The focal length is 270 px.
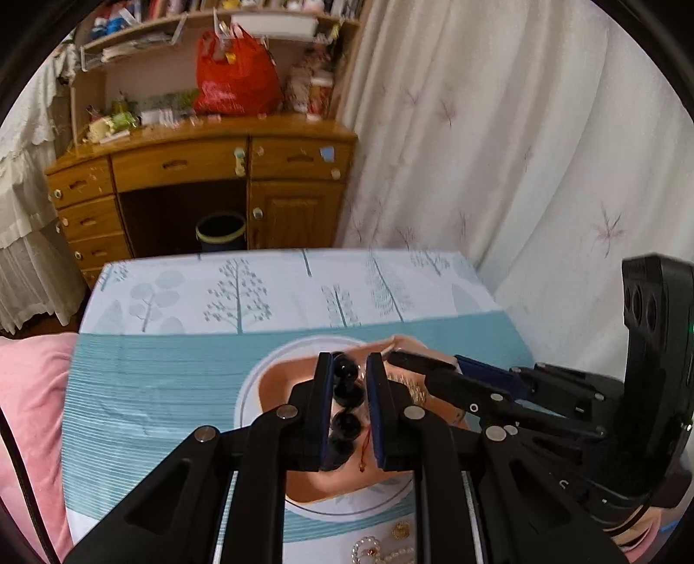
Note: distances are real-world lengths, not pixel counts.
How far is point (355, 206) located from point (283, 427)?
0.855 m

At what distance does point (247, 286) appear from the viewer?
13.26 inches

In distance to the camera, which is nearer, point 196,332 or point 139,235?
point 196,332

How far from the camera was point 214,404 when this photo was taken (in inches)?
8.89

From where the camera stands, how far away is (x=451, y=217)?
1.821 ft

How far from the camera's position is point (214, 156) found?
2.212ft

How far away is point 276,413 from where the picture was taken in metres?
0.078

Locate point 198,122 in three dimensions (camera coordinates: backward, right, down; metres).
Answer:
(-0.666, -0.501, -0.586)

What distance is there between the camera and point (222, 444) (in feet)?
0.219

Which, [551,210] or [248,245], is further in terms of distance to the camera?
[248,245]

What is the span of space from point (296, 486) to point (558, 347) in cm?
40.6

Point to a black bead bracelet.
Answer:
(347,382)

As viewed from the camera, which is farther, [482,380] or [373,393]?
[482,380]

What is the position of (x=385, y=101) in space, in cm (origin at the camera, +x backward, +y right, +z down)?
(-60.9, 11.3, -54.7)

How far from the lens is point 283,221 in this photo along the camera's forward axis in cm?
93.5

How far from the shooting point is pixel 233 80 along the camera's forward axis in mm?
592

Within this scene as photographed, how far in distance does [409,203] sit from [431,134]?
0.186 meters

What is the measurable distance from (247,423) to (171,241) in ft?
4.229
